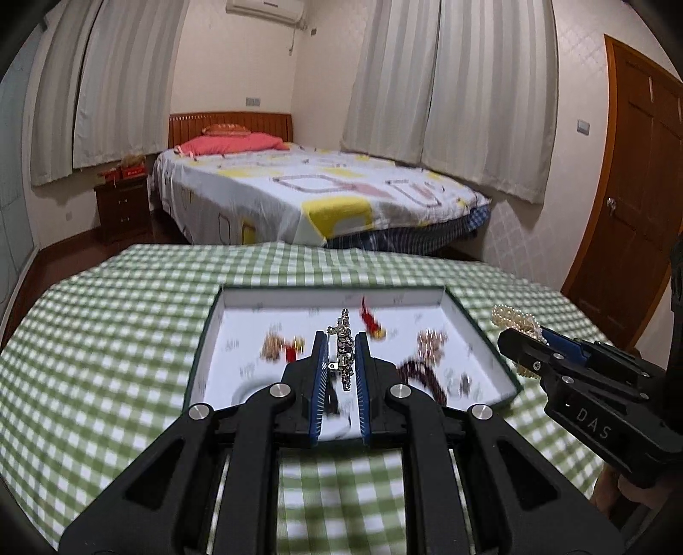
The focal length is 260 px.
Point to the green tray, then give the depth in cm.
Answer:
[483, 337], 29.5 cm

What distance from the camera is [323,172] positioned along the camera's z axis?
103.3 centimetres

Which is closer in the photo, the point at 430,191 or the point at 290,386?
the point at 290,386

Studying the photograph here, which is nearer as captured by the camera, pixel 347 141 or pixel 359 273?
pixel 359 273

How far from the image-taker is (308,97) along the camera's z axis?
2304mm

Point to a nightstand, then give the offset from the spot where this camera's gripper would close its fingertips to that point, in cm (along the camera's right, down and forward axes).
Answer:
[124, 205], offset (-163.8, -56.4, 129.6)

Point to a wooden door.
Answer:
[632, 205]

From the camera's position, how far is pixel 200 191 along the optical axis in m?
0.946

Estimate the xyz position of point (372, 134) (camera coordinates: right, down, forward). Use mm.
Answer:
(244, -1113, 1861)

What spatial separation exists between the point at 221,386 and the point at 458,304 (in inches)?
12.72

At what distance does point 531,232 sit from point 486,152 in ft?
1.917

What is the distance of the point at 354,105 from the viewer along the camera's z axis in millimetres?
1872

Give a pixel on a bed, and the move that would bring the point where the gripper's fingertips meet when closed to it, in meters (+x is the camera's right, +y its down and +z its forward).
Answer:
(320,192), offset (-0.057, -0.258, 0.554)

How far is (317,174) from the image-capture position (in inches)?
38.00

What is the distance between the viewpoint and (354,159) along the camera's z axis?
1706 mm

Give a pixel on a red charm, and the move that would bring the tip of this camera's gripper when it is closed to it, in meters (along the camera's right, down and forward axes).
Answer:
[372,322], offset (0.039, 0.027, 0.208)

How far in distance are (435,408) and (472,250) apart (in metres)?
1.870

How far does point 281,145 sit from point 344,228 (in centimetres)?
182.8

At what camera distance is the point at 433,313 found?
383mm

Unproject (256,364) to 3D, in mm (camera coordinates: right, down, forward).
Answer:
(-93, 96, 263)

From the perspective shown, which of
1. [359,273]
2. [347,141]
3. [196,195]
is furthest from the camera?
[347,141]

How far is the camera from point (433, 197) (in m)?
1.125
